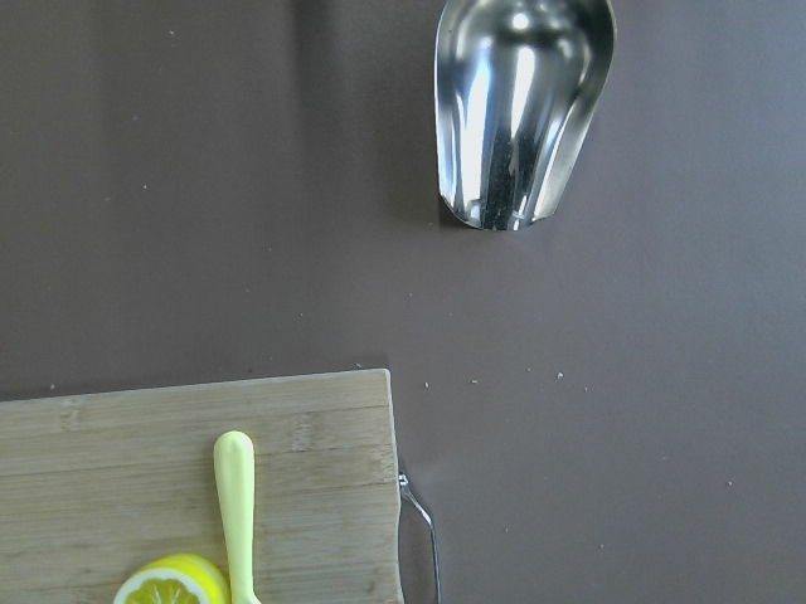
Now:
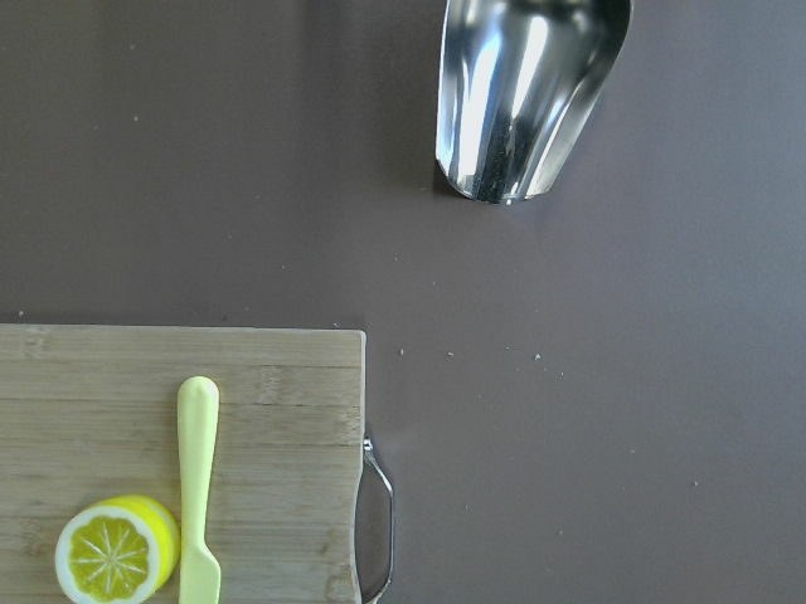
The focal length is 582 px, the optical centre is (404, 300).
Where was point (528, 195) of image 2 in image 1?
[534, 219]
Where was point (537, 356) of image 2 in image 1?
[559, 375]
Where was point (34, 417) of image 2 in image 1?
[76, 487]
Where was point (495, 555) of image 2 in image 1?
[540, 576]
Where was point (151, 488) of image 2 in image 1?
[196, 545]
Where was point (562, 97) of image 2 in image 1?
[557, 120]
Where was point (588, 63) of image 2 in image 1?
[579, 85]
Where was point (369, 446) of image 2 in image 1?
[405, 480]
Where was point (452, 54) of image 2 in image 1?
[445, 90]
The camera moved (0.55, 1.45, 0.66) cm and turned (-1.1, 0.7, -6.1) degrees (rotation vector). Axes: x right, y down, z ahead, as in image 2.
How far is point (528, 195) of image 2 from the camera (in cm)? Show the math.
In image 1: (534, 219)
Lens distortion: small
With the camera's turn undone = (534, 219) rotated by (1.1, -0.7, 6.1) degrees = (535, 222)
Disparity in y = 222 - 195 = 27 px
Pixels from centre = 222 - 300 = -78 px
Depth = (focal length × move down - pixels from centre × move ahead) / disparity = (582 × 1.45 - (-78) × 0.66) / 27 = (843.9 - (-51.48)) / 27 = 895.38 / 27 = 33.2 cm
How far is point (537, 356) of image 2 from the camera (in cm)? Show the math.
In image 1: (559, 375)
Lens distortion: small
With the camera's turn undone = (559, 375) rotated by (1.1, -0.7, 6.1) degrees = (543, 379)
Disparity in y = 379 - 356 = 23 px
Pixels from centre = 379 - 300 = 79 px
Depth = (focal length × move down - pixels from centre × move ahead) / disparity = (582 × 1.45 - 79 × 0.66) / 23 = (843.9 - 52.14) / 23 = 791.76 / 23 = 34.4 cm
